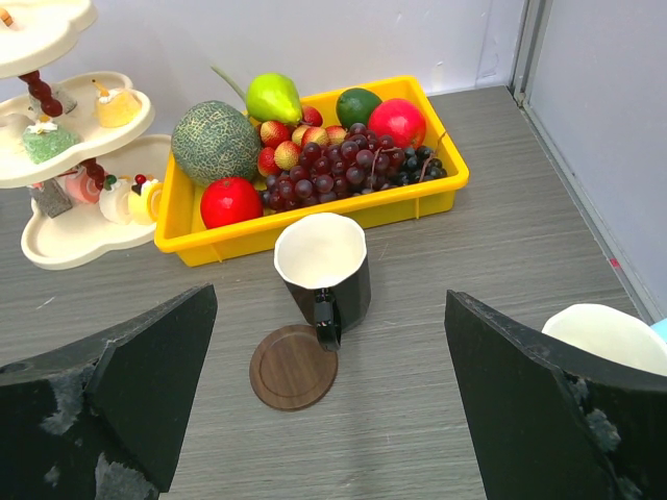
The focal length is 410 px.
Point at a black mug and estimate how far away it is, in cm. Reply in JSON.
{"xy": [320, 255], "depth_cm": 38.5}
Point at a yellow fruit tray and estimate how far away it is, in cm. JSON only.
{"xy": [174, 223], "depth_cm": 50.6}
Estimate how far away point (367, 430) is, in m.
0.364
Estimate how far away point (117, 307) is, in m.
0.494
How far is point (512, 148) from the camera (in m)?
0.571
